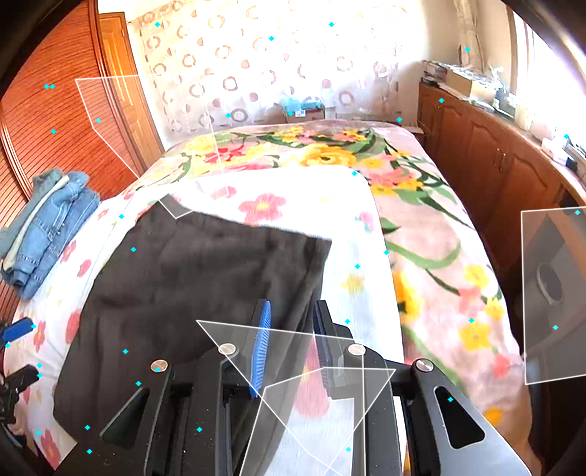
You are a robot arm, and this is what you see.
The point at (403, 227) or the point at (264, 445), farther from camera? The point at (403, 227).
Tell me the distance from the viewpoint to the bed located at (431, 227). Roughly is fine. 525 millimeters.
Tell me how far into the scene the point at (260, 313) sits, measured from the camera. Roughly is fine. 105 millimeters.
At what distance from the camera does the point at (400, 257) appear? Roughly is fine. 473 millimeters.
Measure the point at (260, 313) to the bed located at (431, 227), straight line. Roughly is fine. 578 millimeters.
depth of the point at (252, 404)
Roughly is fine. 112 millimeters.
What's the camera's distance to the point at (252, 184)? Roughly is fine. 275 millimeters.
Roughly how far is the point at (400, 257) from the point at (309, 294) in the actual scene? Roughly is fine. 388 millimeters.
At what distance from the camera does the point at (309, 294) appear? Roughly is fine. 161 millimeters.
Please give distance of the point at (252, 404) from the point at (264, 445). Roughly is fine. 28 millimeters.
